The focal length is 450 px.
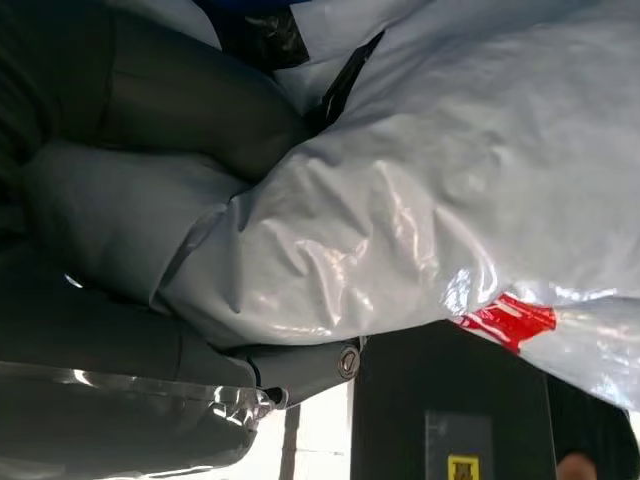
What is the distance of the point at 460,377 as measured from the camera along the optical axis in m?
0.289

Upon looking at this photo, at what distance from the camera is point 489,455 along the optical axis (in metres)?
0.271

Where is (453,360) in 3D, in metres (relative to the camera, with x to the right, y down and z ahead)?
(0.087, 0.079, 0.292)

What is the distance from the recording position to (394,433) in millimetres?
284

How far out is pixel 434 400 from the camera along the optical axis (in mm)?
286

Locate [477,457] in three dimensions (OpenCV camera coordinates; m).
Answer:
(0.096, 0.132, 0.271)

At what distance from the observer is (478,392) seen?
11.19 inches

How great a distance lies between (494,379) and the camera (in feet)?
0.937

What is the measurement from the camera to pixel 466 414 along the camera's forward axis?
0.281 metres

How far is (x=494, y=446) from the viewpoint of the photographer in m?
0.272

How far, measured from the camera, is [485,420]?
0.912ft
